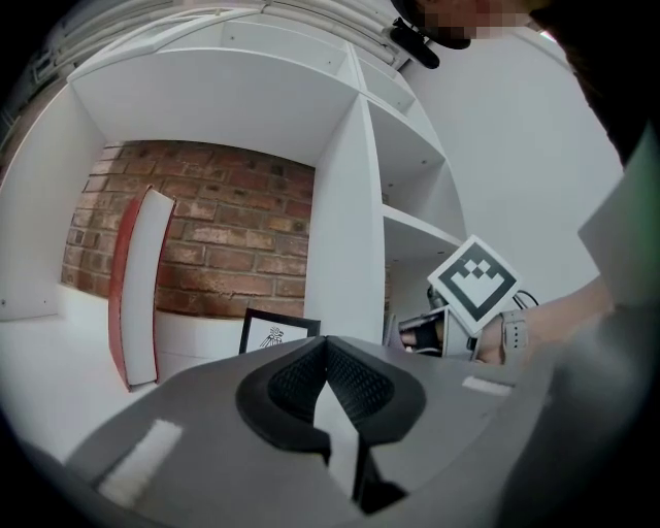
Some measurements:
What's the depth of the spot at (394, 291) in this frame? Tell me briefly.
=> The camera is separated from the spot at (394, 291) by 0.443 m.
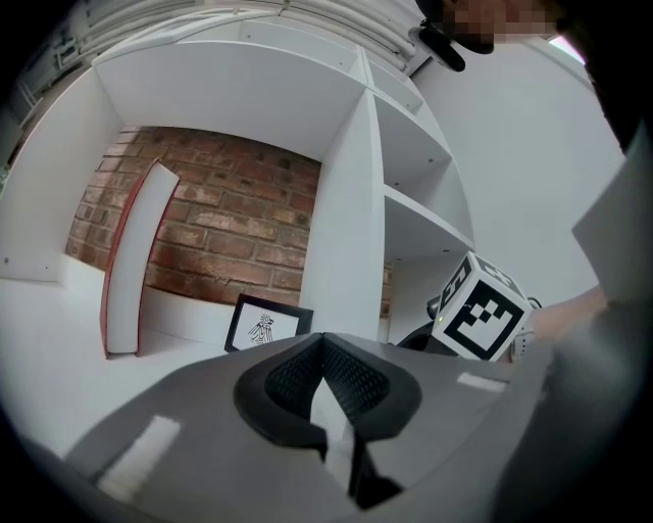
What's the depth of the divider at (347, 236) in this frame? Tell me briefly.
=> The camera is separated from the divider at (347, 236) by 0.172 m.
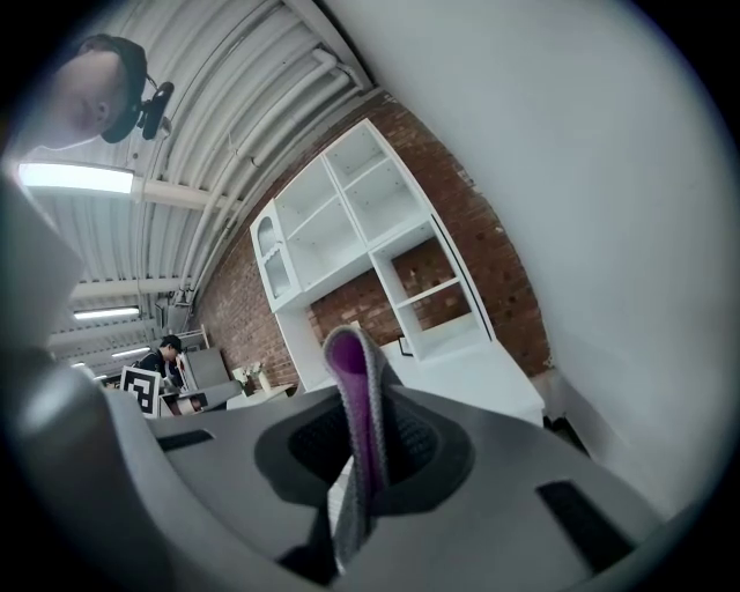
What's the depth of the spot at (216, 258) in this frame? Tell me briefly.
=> The camera is separated from the spot at (216, 258) by 1.888 m.
